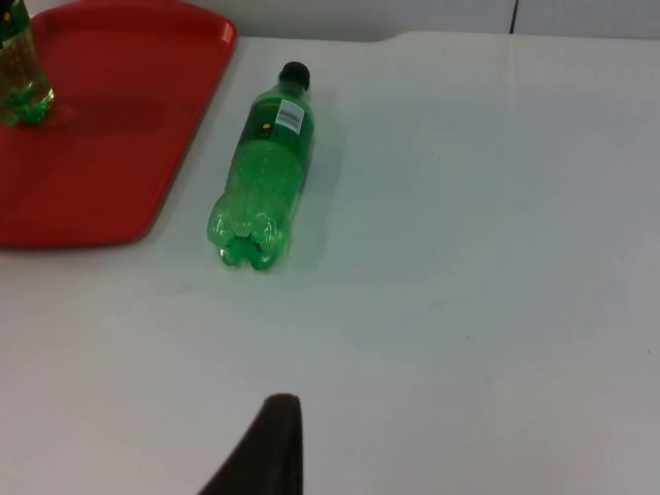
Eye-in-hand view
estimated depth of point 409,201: 55.2 centimetres
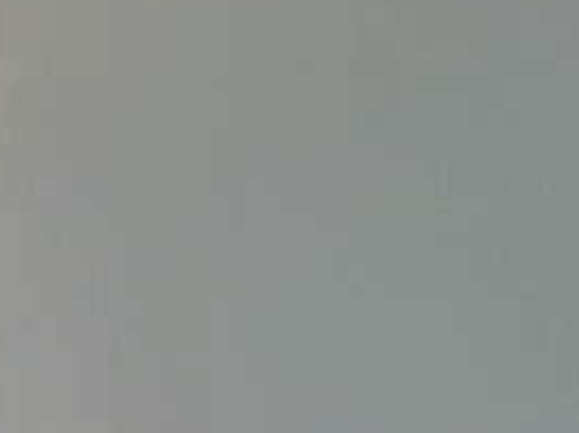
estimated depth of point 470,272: 50.8 centimetres
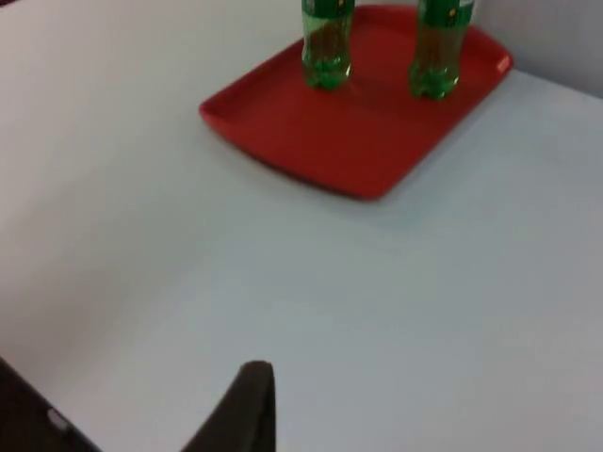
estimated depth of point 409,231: 56.2 centimetres
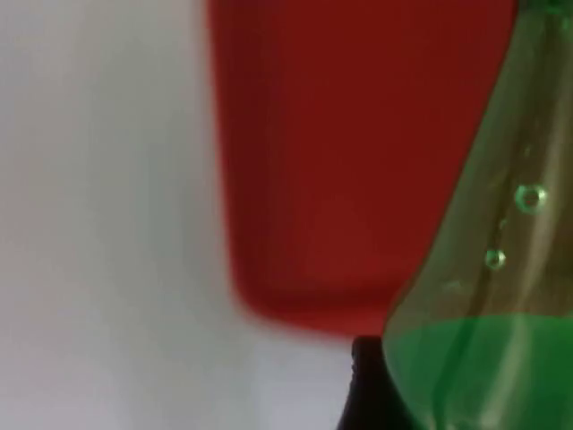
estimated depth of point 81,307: 27.0 centimetres
